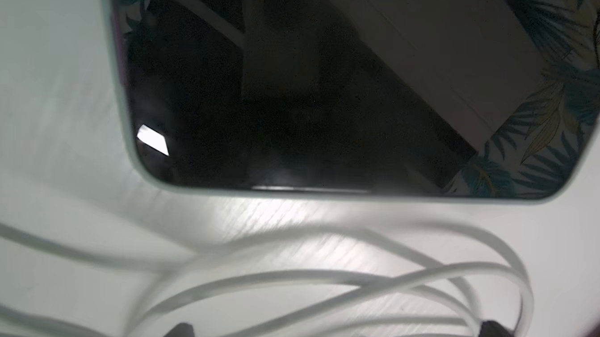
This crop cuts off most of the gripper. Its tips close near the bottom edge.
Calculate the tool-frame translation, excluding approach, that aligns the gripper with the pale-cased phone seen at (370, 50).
Right 1.0 centimeters, up 7.7 centimeters
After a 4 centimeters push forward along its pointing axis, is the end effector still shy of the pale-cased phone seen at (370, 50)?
No
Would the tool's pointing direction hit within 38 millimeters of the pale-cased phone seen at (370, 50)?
No
